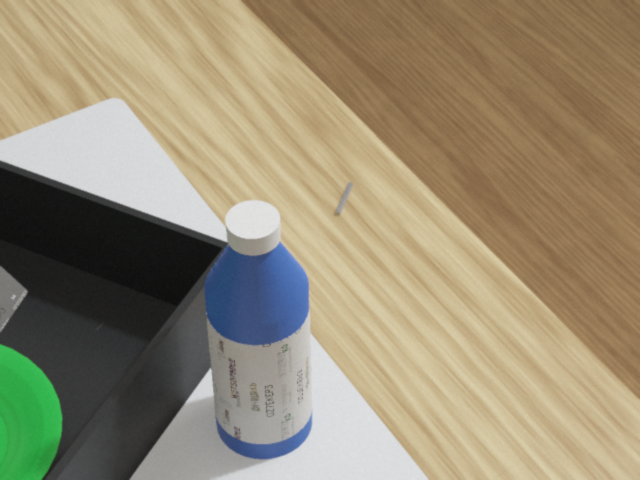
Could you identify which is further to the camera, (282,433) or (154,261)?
(154,261)

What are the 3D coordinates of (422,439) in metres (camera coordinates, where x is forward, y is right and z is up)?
(1.088, 0.063, -0.122)

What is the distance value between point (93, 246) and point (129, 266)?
2.8 cm

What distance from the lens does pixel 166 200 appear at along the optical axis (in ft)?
4.064

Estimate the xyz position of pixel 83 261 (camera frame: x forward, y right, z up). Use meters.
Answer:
(1.180, -0.157, -0.014)

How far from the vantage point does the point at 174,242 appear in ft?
3.672

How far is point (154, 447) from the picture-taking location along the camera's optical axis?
3.559 feet

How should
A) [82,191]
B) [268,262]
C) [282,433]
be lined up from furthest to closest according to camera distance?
[82,191], [282,433], [268,262]

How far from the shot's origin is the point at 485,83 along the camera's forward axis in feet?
8.385

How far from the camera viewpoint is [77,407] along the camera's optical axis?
43.47 inches

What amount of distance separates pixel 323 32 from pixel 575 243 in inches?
21.87

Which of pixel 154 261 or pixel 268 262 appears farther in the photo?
pixel 154 261

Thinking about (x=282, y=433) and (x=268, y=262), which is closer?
(x=268, y=262)

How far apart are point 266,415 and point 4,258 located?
9.91 inches

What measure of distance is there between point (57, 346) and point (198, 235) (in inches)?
4.78

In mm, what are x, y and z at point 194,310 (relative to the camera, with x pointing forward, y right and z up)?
(1075, -76, -43)

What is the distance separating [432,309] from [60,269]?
0.250 m

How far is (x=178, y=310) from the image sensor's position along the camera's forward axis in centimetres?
106.3

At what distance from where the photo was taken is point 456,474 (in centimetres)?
106.9

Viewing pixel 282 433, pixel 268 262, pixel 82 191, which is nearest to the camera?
pixel 268 262

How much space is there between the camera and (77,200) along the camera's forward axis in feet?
3.736

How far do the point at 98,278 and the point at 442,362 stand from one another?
0.778ft

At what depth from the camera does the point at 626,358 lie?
2183 mm
